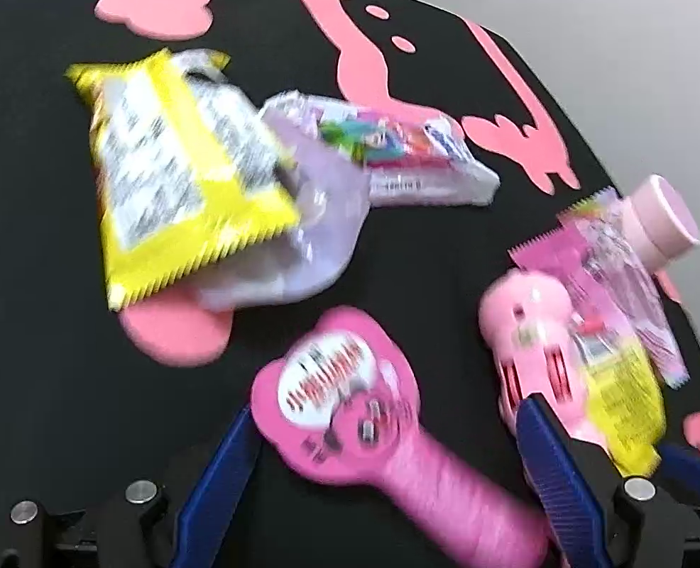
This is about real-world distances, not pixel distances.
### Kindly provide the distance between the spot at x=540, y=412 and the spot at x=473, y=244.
11.3 cm

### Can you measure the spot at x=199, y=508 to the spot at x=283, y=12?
27.8 cm

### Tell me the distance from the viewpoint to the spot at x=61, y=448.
9.6 cm

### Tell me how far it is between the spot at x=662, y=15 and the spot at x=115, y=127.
82.7 cm

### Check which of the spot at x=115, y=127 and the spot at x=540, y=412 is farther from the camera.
the spot at x=115, y=127

